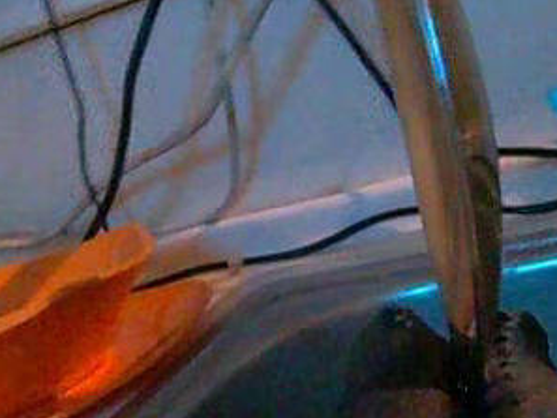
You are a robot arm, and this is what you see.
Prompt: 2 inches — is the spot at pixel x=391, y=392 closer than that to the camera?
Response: nope

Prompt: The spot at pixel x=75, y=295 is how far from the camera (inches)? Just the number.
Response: 14.8

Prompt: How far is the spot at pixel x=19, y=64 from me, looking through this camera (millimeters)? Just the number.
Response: 575

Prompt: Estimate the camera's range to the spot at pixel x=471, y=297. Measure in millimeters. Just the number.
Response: 84

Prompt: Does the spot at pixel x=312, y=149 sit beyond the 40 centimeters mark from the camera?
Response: yep

